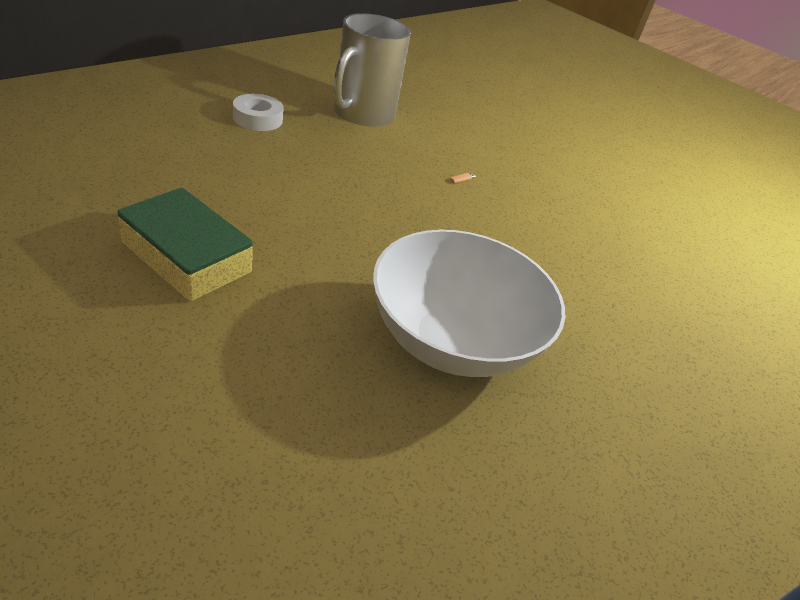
Seen from the camera, the sponge at [185, 242] lies at a depth of 0.531 m.
The range from the camera to the mug at [370, 69] is 0.774 m.
The bowl at [466, 302] is at a depth of 0.584 m.
Depth-wise, of the point at [133, 229] and the point at [515, 177], the nearer is the point at [133, 229].
distance from the point at [554, 274] to the sponge at [185, 242] is roughly 0.364 m
